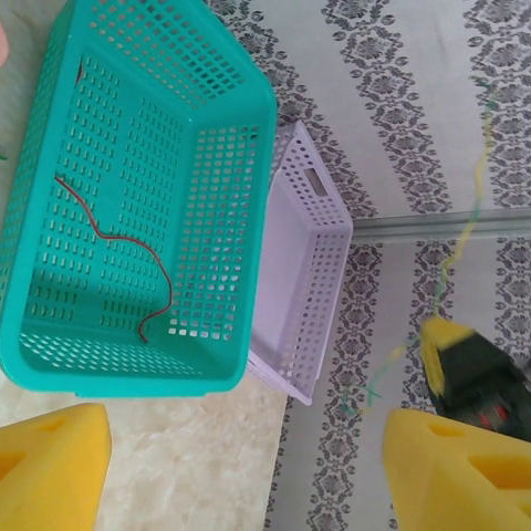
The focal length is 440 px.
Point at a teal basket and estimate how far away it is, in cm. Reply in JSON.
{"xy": [154, 115], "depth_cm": 49.0}
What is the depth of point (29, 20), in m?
0.373
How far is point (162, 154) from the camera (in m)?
0.500
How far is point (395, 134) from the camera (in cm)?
63.1
